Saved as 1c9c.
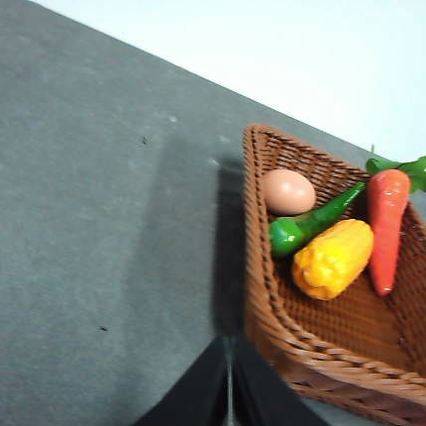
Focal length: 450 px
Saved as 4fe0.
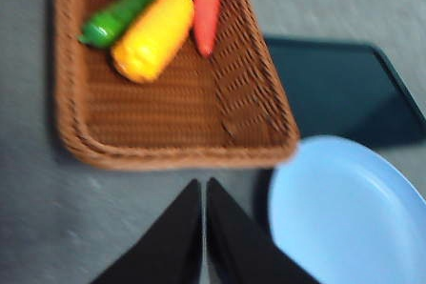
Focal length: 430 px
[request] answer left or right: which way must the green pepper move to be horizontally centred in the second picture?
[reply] right
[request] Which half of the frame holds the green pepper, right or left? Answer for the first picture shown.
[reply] right
